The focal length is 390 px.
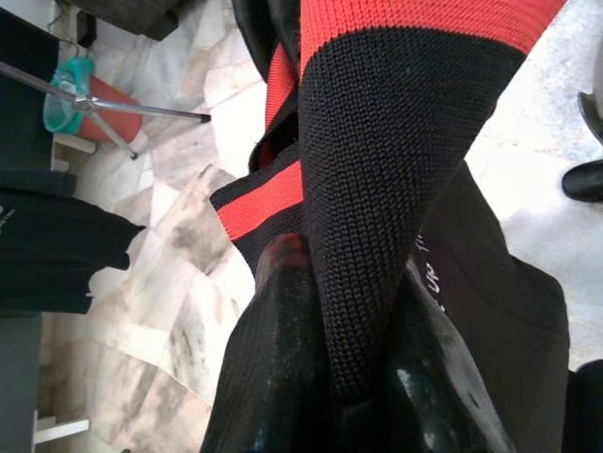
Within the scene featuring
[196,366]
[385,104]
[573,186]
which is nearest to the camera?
[385,104]

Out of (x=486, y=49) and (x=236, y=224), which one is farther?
(x=236, y=224)

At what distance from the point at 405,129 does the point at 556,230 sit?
742mm

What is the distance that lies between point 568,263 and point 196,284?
90.8 centimetres

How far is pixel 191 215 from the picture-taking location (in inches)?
45.99

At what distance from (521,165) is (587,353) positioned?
13.36 inches

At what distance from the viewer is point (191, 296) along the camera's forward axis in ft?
3.647

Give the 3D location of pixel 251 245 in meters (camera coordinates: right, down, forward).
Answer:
(-0.019, 0.008, 0.134)

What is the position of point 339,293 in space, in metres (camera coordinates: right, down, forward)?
(0.005, 0.011, 0.058)

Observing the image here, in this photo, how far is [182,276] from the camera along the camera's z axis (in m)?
1.147

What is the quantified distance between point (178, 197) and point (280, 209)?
3.840 ft

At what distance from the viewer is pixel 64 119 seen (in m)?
1.298

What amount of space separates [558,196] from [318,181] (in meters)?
0.759

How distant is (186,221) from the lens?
3.863 ft

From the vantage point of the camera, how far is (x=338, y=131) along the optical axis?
0.201 ft

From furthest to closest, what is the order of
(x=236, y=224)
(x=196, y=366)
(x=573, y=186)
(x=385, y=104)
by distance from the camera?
(x=196, y=366) > (x=573, y=186) > (x=236, y=224) > (x=385, y=104)

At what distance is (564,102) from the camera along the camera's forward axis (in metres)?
0.693

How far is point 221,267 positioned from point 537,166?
2.605 ft

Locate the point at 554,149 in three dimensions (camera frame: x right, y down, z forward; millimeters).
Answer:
(456, -135, 689)

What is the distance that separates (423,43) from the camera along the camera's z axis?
6.1cm

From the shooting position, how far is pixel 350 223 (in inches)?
2.28

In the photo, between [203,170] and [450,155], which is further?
[203,170]
